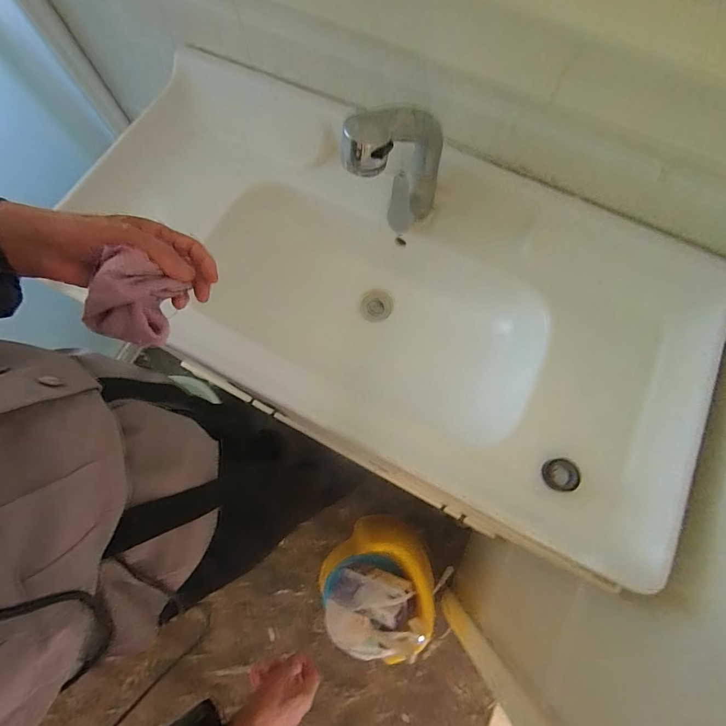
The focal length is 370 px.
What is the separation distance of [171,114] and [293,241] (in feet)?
1.01

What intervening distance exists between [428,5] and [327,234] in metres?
0.34

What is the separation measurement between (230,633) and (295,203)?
4.007ft

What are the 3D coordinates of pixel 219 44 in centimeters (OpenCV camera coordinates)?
(-23.2, -51.5, 59.3)

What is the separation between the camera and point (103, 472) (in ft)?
0.92

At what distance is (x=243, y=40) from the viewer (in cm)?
57.1

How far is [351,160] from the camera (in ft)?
1.29

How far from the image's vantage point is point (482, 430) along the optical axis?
20.98 inches

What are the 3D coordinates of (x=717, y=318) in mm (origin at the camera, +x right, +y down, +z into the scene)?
(496, -62, 513)

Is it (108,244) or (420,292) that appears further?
(420,292)

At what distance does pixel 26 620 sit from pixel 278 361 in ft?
1.31

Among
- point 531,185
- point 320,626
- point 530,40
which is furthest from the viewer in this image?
point 320,626

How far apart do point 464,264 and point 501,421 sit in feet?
0.93

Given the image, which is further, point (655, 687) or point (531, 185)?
point (531, 185)

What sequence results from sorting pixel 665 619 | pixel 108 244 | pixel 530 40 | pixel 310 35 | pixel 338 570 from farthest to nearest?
pixel 338 570 → pixel 310 35 → pixel 665 619 → pixel 530 40 → pixel 108 244

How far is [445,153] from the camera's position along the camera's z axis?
1.910 ft

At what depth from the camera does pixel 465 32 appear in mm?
423

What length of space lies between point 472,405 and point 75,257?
0.51m

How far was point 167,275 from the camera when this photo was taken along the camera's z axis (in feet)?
1.16

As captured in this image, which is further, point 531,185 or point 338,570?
point 338,570

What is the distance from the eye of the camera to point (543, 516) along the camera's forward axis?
1.545ft

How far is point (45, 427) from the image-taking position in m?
0.24

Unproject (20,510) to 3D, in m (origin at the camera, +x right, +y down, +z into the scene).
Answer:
(-0.191, 0.082, 0.205)
